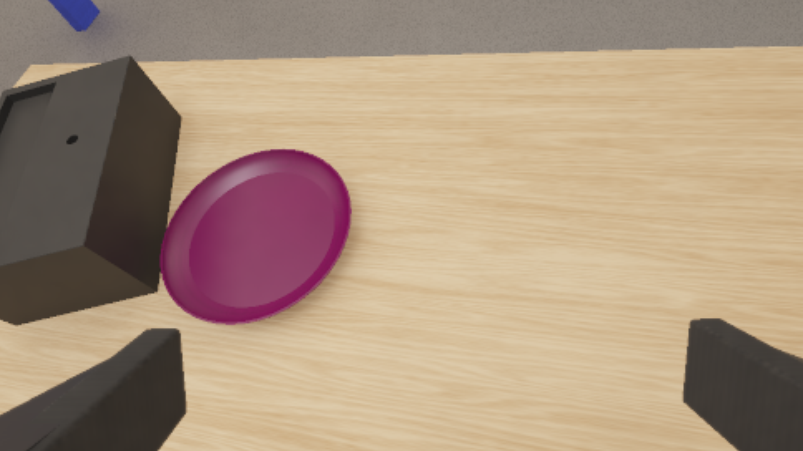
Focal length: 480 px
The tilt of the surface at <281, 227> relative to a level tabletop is 0 deg.
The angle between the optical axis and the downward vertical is 32 deg.
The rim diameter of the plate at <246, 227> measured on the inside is 6 inches.
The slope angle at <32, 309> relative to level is 90 deg.
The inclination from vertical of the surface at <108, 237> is 0 deg.
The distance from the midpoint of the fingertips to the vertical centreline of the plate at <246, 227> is 9 inches.
